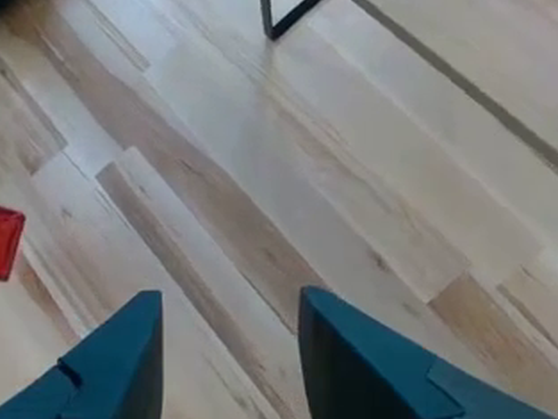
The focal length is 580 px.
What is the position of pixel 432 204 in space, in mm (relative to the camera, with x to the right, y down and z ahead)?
(111, -4, 456)

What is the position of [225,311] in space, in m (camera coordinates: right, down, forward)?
(-0.042, 0.078, 0.441)

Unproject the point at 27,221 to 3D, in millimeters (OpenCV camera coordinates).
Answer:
(-216, 11, 469)

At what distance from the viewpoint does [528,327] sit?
42.9 centimetres

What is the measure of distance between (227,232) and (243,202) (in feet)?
0.091

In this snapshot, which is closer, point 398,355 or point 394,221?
point 398,355

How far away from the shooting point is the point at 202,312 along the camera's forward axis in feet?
1.448

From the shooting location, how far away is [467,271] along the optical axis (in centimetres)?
44.1

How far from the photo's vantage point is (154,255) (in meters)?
0.456

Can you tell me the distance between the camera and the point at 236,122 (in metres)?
0.484

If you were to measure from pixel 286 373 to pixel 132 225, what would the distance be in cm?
16.8

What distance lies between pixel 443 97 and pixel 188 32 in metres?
0.220

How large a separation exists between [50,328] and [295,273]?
0.200 meters

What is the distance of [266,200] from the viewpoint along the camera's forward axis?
1.522 feet

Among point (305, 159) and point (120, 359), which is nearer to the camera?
point (120, 359)

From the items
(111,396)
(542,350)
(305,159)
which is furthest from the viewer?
(305,159)

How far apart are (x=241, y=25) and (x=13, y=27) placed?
22.3 cm

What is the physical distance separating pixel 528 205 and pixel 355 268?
0.427 ft

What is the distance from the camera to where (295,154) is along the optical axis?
473mm

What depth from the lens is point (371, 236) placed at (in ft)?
1.482

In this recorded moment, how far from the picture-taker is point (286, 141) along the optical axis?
18.75 inches

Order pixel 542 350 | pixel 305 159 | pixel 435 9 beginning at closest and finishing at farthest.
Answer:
1. pixel 435 9
2. pixel 542 350
3. pixel 305 159

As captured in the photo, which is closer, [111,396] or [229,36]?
[111,396]
